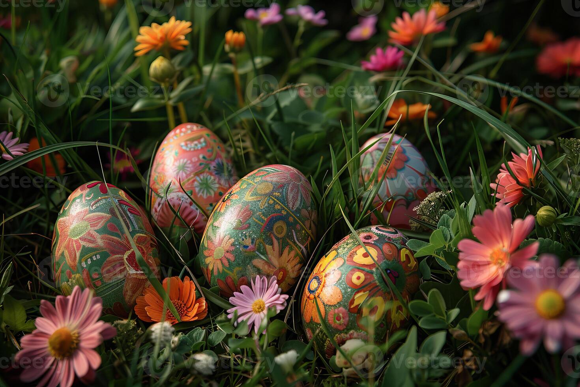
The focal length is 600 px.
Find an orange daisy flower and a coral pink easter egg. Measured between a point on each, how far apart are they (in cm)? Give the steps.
Orange daisy flower: at (177, 298), depth ≈ 27.4 cm
Coral pink easter egg: at (191, 175), depth ≈ 29.9 cm
Offset across the image ≈ 5.7 cm
Depth offset = 29.9 − 27.4 = 2.5 cm
Total distance = √(offset across the image² + depth offset²) = √(5.7² + 2.5²) = 6.2 cm
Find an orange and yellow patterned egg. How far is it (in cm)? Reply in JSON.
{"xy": [360, 288], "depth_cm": 24.7}
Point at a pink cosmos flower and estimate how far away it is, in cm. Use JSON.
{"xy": [494, 252], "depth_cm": 22.2}
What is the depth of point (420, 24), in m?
0.382
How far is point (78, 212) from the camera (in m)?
0.271
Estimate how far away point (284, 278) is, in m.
0.274
